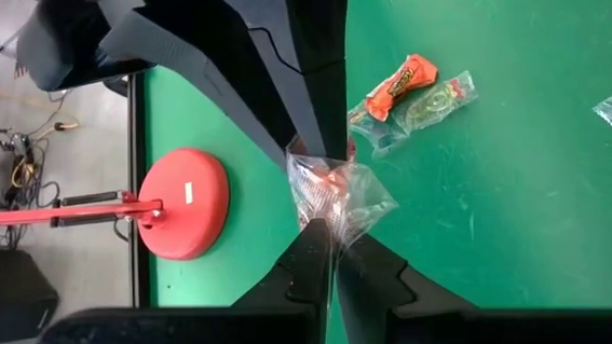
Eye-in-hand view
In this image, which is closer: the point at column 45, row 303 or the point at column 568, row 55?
the point at column 568, row 55
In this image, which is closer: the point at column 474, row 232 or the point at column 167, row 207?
the point at column 474, row 232
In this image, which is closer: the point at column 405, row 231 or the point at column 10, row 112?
the point at column 405, row 231
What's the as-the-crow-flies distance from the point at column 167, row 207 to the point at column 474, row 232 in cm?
about 35.2 cm
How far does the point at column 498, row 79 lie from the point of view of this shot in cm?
about 31.4 cm
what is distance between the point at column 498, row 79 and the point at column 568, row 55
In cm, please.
about 5.3 cm
